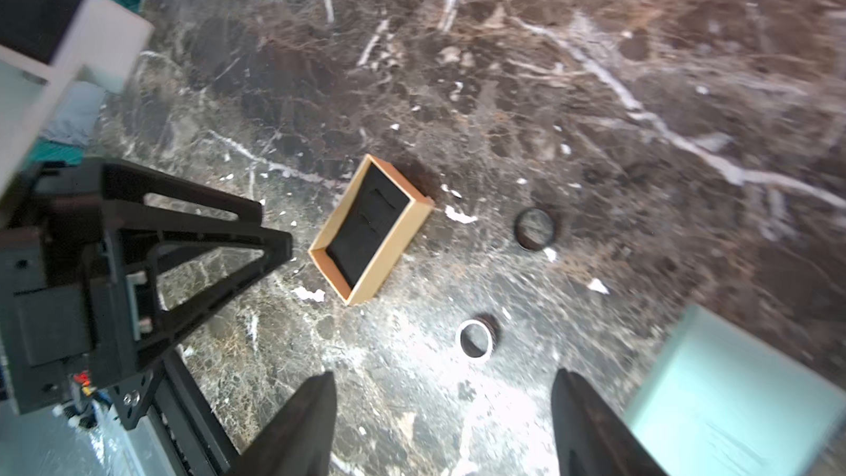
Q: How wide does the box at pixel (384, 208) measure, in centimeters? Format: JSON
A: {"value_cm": 5.4}
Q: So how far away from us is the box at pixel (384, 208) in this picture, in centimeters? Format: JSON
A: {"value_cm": 22.8}
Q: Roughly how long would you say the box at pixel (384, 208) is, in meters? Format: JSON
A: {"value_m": 0.082}
